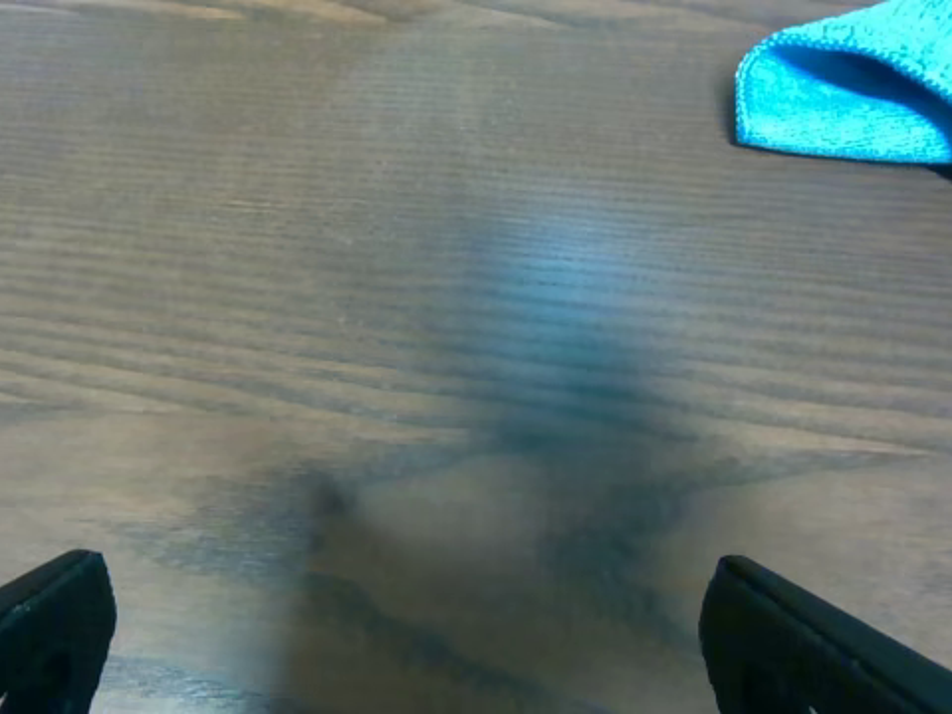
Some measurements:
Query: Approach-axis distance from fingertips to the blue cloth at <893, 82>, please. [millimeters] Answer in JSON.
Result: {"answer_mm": 176}
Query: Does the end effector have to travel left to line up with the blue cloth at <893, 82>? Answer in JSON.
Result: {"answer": false}
